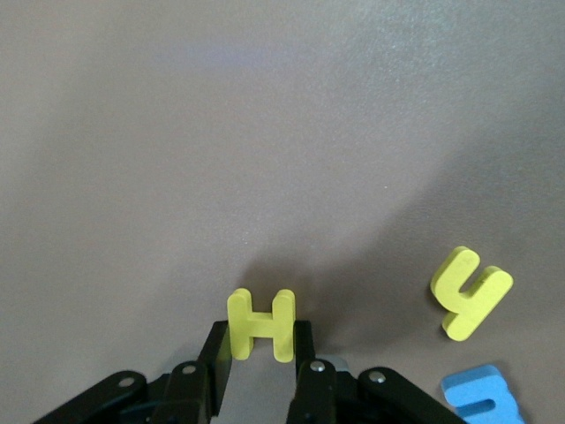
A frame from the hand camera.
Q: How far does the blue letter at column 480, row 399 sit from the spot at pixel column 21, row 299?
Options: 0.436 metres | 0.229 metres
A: 0.229 metres
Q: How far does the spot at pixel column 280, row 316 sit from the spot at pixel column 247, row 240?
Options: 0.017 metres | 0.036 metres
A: 0.036 metres
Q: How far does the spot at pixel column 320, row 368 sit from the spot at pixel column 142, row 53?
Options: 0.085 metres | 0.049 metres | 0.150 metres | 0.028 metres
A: 0.150 metres
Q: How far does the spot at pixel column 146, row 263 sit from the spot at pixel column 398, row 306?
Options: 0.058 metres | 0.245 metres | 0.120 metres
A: 0.120 metres
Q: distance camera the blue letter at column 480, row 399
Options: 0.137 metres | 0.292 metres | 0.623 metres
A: 0.137 metres
